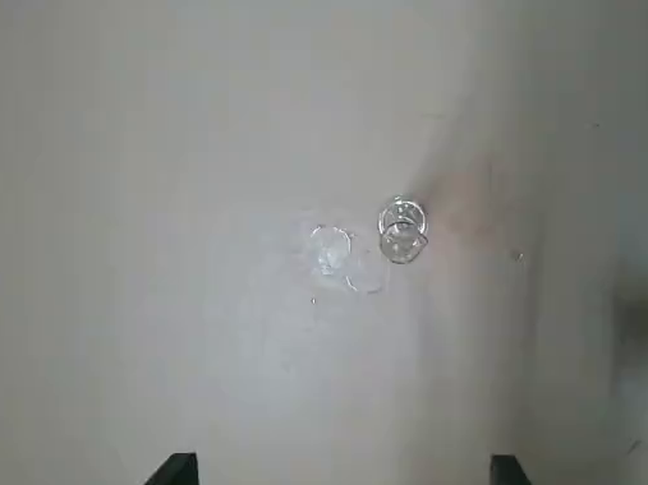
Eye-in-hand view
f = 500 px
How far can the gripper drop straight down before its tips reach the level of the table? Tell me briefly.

I'd estimate 18 inches.

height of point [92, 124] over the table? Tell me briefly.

Its height is 0 inches.

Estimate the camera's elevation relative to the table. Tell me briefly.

It's 23 inches up.

